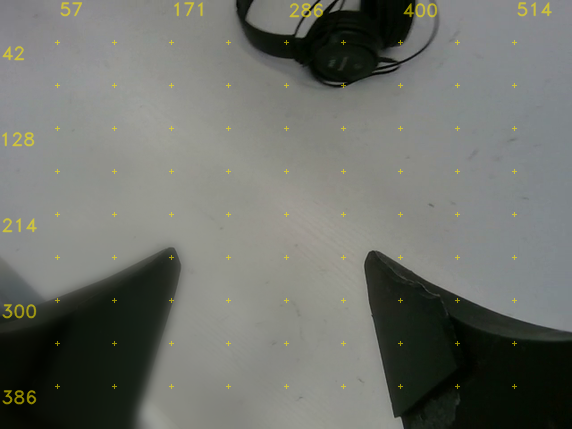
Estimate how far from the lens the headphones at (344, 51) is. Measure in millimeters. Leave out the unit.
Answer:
316
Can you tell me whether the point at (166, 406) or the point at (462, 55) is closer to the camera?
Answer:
point at (166, 406)
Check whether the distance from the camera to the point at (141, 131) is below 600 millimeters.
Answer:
yes
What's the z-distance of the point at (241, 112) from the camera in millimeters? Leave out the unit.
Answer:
355
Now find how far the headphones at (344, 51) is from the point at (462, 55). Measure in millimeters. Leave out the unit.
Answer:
145
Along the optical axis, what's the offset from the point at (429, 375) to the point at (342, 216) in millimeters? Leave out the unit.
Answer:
246
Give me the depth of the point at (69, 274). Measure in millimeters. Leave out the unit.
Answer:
326
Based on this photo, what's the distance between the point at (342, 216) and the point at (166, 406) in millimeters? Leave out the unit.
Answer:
233
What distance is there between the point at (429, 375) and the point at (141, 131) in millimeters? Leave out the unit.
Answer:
346
